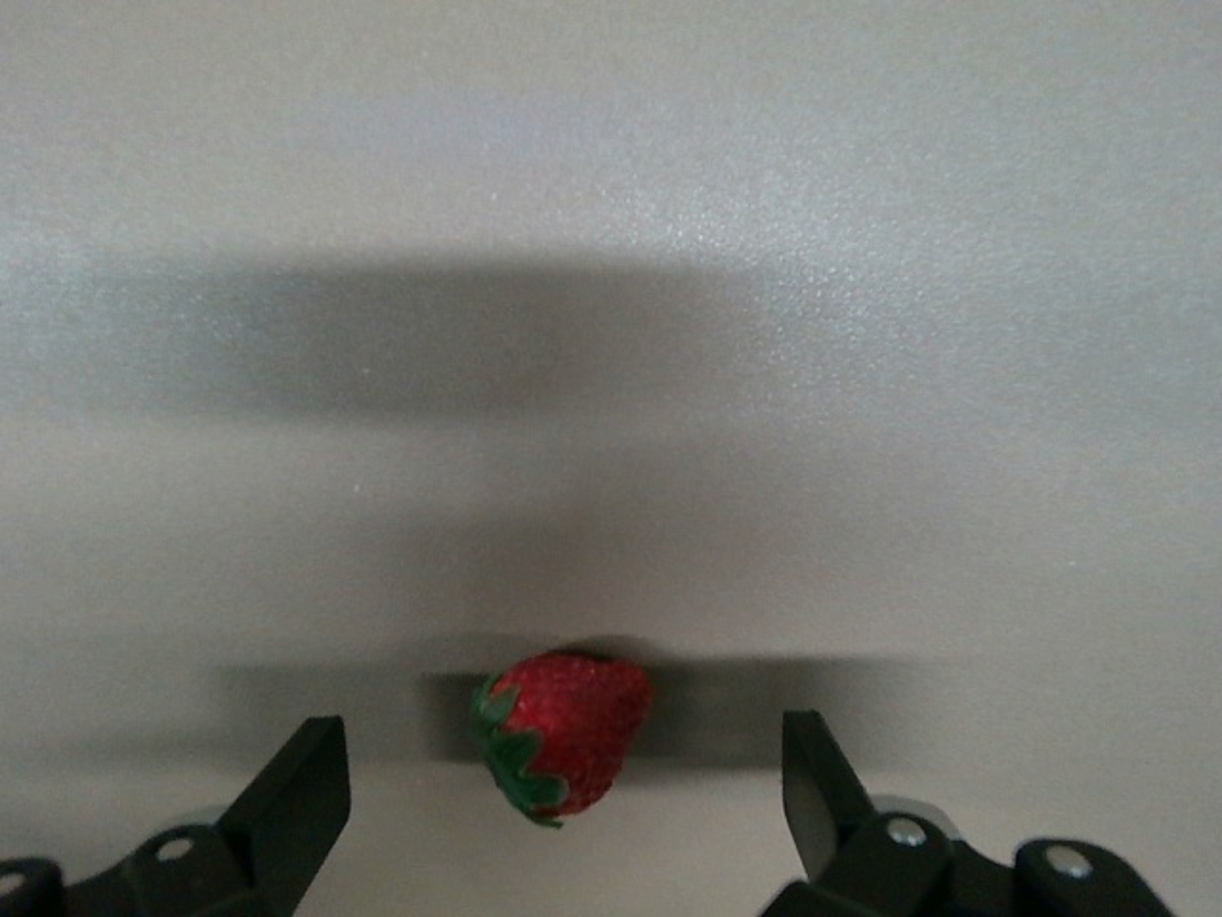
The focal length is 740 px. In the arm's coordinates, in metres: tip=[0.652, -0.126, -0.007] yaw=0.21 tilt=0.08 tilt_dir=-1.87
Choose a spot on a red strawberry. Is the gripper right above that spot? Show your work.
Red strawberry: pixel (558, 721)
Where the gripper would land: (567, 730)
Gap right in the picture ~ 0.001 m
Gap up in the picture ~ 0.014 m
Picture right, in the arm's axes = (cos(yaw), sin(yaw)) = (cos(0.21), sin(0.21)) = (0.978, 0.208)
Picture up, in the arm's axes = (-sin(yaw), cos(yaw)) = (-0.208, 0.978)
Move = gap right * picture right + gap up * picture up = 0.001 * (0.978, 0.208) + 0.014 * (-0.208, 0.978) = (-0.002, 0.014) m
Goal = tip + move = (0.652, -0.126) + (-0.002, 0.014) = (0.650, -0.112) m
Length of the move = sqrt((-0.002)**2 + 0.014**2) = 0.014 m
Lined up (within 0.02 m)? 0.014 < 0.02, so yes
